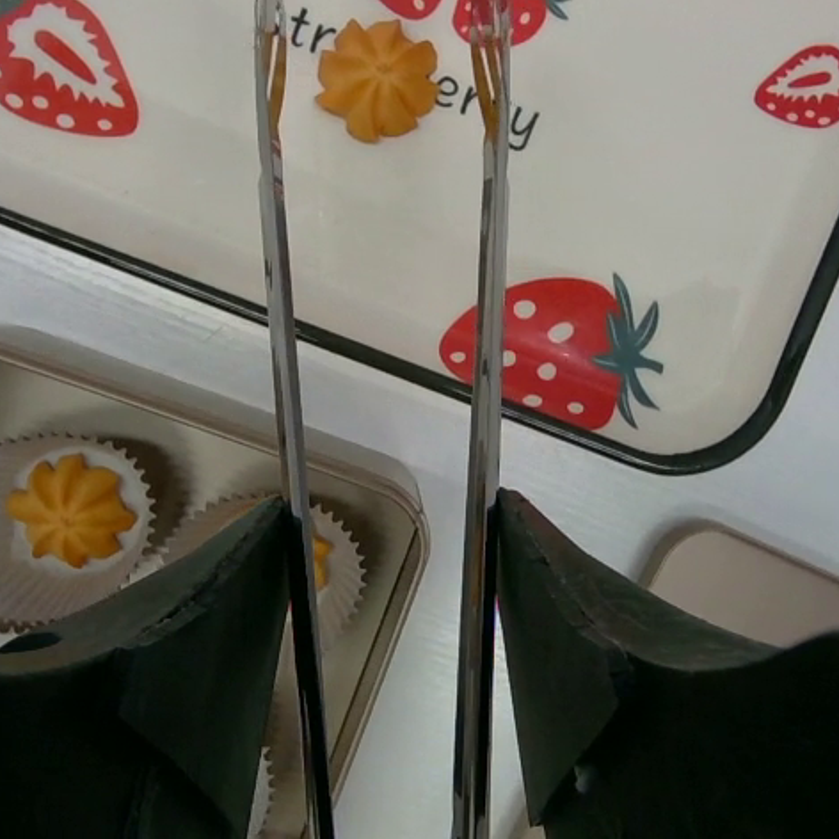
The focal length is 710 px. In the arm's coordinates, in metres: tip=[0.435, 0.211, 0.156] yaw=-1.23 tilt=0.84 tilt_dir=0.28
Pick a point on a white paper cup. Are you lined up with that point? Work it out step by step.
White paper cup: pixel (13, 585)
Where the gripper would land if it went straight down: (386, 471)
Gap right in the picture ≈ -0.137 m
Gap up in the picture ≈ -0.044 m
Picture right, in the arm's axes = (cos(yaw), sin(yaw)) = (cos(-1.23), sin(-1.23)) = (0.334, -0.942)
Picture up, in the arm's axes = (-sin(yaw), cos(yaw)) = (0.942, 0.334)
Move = gap right × picture right + gap up × picture up = -0.137 × (0.334, -0.942) + (-0.044) × (0.942, 0.334) = (-0.087, 0.114) m
Goal = tip + move = (0.435, 0.211) + (-0.087, 0.114) = (0.348, 0.325) m
Distance to move = √((-0.087)² + 0.114²) = 0.143 m
Lined up (within 0.02 m)? 0.143 ≥ 0.02, so no
